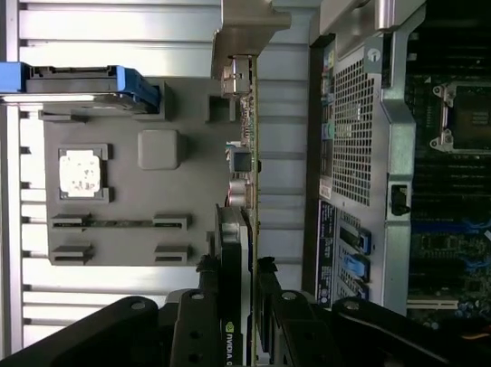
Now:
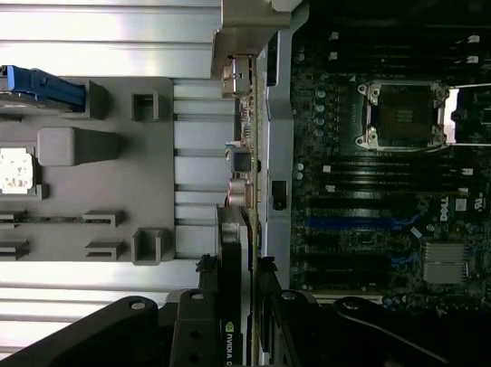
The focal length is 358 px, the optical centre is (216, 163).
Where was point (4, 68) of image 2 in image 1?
[111, 68]
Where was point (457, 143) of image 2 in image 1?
out of view
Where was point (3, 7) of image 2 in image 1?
[65, 6]
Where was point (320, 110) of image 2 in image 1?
hidden
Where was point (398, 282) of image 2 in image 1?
[471, 287]
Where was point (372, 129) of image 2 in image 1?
[448, 132]
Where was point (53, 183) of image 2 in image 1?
[118, 186]
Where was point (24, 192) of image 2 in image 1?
[91, 195]
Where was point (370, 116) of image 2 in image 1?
[447, 118]
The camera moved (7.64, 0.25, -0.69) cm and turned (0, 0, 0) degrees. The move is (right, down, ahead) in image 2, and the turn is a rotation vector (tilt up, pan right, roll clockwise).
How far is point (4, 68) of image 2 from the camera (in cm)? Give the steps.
Same point in image 1: (111, 68)
Lens distortion: small
With the camera's turn undone = (111, 68) rotated by (0, 0, 0) degrees = (111, 68)
Disparity in x = 111 - 4 = 107 px
Pixels from centre = 111 - 216 = -105 px
Depth = (focal length · move right - pixels from centre · move ahead) / disparity = (358 · 7.64 - (-105) · (-0.69)) / 107 = (2735.12 - 72.45) / 107 = 2662.67 / 107 = 24.9 cm
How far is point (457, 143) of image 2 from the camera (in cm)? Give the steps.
Same point in image 1: out of view, so can't triangulate
Depth ≈ 37.2 cm
